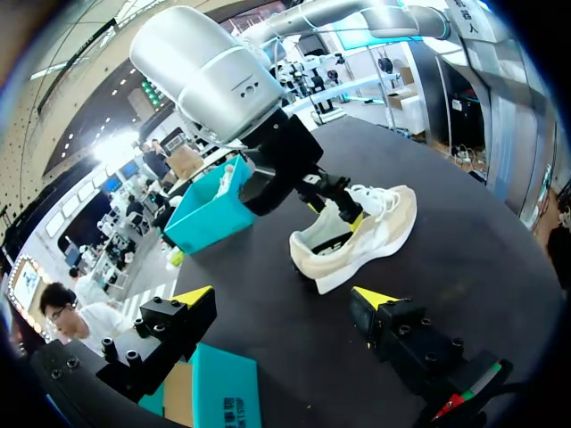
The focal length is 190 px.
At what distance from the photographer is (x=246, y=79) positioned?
0.14 m

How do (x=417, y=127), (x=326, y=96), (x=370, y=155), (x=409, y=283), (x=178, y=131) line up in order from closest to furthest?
(x=409, y=283), (x=370, y=155), (x=417, y=127), (x=326, y=96), (x=178, y=131)

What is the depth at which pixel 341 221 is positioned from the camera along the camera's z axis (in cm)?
34.6

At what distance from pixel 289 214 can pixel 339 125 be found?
693 mm

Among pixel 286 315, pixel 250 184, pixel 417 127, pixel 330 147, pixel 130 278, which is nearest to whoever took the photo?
pixel 250 184

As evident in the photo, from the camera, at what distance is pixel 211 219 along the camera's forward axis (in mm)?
568

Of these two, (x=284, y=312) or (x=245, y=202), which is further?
(x=284, y=312)

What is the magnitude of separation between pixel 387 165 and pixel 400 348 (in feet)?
1.87

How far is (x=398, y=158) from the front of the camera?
0.50 meters

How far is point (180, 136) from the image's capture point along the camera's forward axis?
4.59 metres

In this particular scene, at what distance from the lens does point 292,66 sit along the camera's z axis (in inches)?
79.17

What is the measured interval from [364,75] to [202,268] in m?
5.01

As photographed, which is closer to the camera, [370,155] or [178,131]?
[370,155]

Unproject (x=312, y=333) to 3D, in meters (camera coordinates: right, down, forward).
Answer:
(0.050, 0.196, 0.279)

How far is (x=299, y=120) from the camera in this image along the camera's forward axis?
19.0cm

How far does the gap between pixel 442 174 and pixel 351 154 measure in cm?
34.3

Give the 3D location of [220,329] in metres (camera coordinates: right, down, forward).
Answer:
(-0.142, 0.251, 0.358)

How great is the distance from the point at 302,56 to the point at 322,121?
1182mm

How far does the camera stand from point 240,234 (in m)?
0.59

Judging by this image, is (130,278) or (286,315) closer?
(286,315)

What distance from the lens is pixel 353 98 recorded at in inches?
161.53

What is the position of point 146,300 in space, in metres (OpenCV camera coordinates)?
(-1.954, 1.164, 1.988)

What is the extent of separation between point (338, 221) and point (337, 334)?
20.5cm
